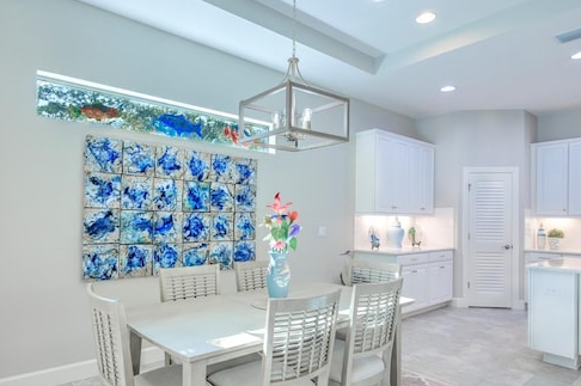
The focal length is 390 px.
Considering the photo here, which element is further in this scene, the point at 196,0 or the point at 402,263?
the point at 402,263

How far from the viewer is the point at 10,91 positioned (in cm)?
268

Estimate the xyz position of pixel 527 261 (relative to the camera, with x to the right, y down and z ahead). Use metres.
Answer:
(3.52, 1.04, 6.09)

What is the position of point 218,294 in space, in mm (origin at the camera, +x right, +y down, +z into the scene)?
(-553, 772, 2846)

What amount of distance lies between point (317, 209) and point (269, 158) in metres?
0.98

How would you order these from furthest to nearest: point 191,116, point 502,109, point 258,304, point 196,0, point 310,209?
1. point 502,109
2. point 310,209
3. point 191,116
4. point 196,0
5. point 258,304

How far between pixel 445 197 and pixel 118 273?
5.11 metres

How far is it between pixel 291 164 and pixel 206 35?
66.8 inches

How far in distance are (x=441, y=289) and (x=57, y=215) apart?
5.14m

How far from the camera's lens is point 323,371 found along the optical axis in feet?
6.42

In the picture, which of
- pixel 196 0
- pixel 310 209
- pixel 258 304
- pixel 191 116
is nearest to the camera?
pixel 258 304

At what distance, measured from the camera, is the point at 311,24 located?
3.85 m

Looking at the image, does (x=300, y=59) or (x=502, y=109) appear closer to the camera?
(x=300, y=59)

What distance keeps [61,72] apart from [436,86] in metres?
4.25

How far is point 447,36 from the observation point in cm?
409

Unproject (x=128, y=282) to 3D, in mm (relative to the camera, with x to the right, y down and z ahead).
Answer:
(-1407, 777, 3188)

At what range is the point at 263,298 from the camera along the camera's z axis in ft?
8.85

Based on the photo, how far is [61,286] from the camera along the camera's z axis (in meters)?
2.85

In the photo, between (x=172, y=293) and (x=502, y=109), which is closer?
(x=172, y=293)

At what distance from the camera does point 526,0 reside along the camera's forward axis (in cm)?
360

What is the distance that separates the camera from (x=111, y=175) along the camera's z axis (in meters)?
3.11

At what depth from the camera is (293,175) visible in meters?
4.64

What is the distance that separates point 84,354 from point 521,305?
5.94m
